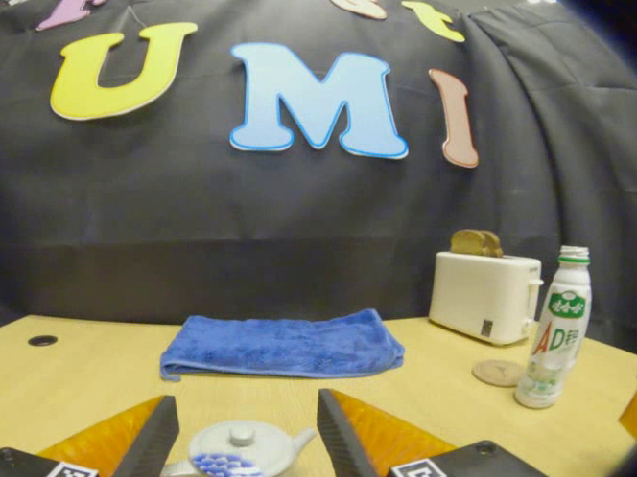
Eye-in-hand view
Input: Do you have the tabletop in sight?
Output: Yes.
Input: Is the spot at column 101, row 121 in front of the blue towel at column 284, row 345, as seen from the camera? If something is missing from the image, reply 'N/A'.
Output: No.
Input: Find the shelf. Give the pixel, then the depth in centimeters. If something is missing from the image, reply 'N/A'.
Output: N/A
